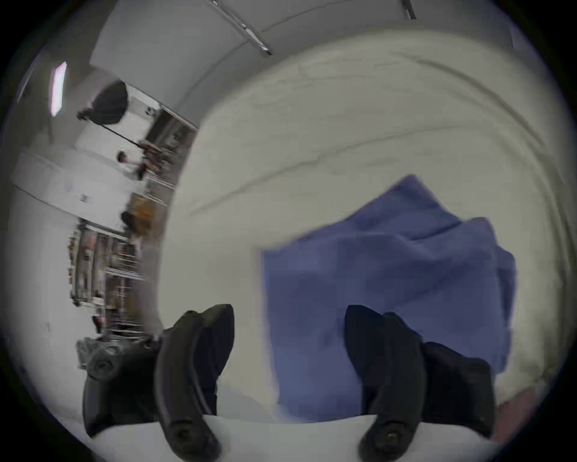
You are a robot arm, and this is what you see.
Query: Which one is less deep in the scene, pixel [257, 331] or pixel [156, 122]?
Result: Pixel [257, 331]
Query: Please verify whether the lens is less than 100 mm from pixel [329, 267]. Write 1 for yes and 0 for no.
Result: 0
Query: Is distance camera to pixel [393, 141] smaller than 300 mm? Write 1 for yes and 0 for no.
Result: 1
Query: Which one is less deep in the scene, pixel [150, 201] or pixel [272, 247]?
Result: Pixel [272, 247]
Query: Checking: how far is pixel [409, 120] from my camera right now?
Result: About 145 mm
